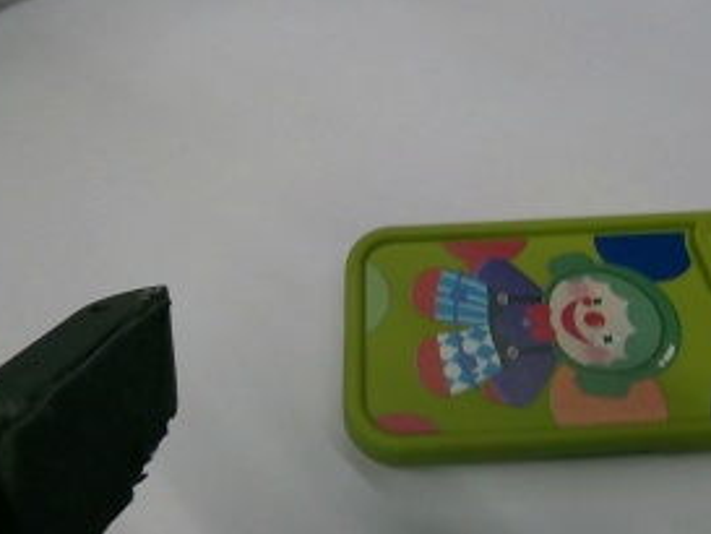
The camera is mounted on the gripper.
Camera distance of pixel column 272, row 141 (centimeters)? I'd estimate 23.3cm.
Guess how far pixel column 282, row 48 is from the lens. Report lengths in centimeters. Maybe 27.2cm.
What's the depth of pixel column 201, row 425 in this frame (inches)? Around 6.5in.
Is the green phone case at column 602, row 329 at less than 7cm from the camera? no
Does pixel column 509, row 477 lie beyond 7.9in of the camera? no
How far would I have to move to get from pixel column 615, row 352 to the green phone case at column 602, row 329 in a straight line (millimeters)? Roughly 8mm.
